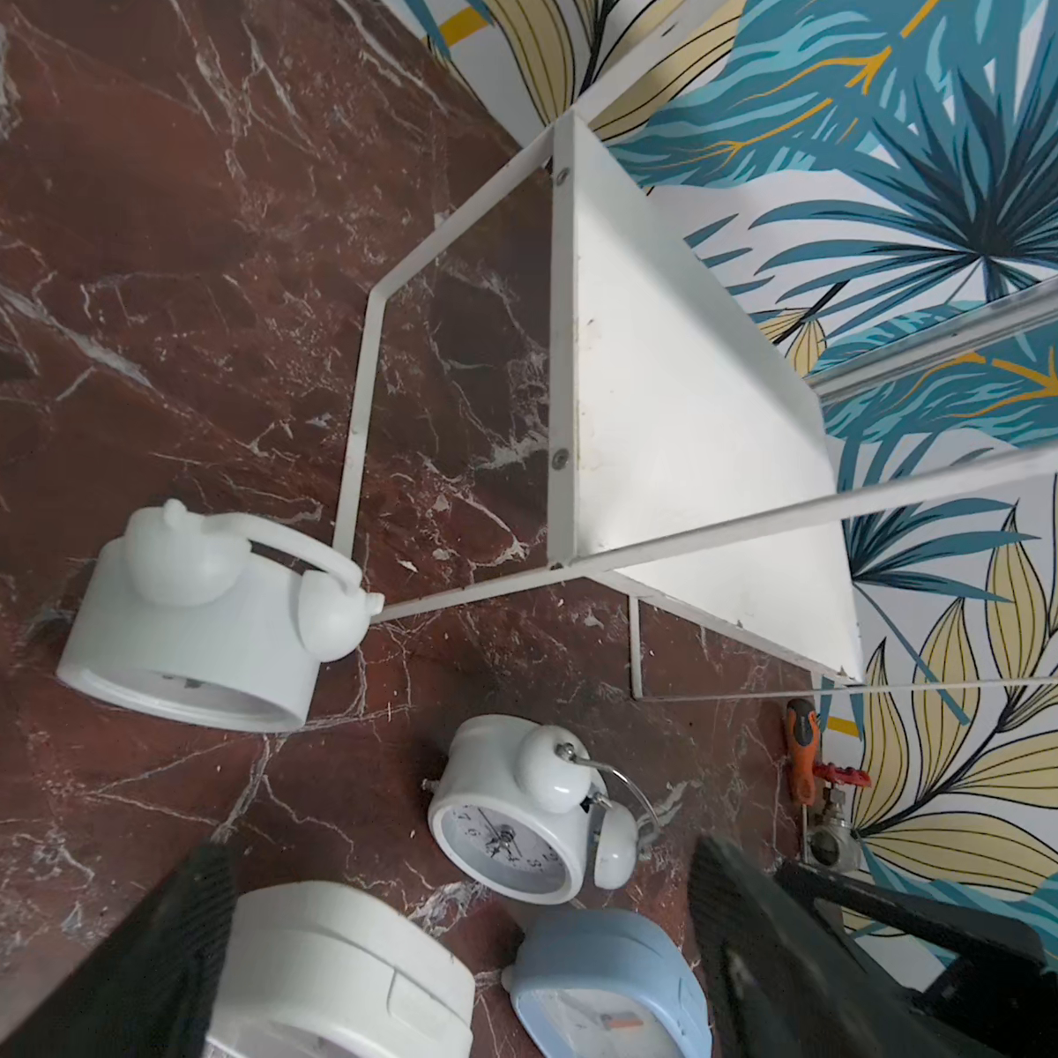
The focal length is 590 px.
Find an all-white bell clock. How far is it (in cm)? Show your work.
Location: (528, 824)
Edges: (448, 760), (631, 870)
Size in the image = √((631 - 448)² + (870 - 760)²) = 214 px
Real size ≈ 9.7 cm
Distance = focal length · real size / size in the image = 590 · 9.7 / 214 = 26.7 cm
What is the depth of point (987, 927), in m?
0.211
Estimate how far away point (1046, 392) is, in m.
0.694
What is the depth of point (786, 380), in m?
0.395
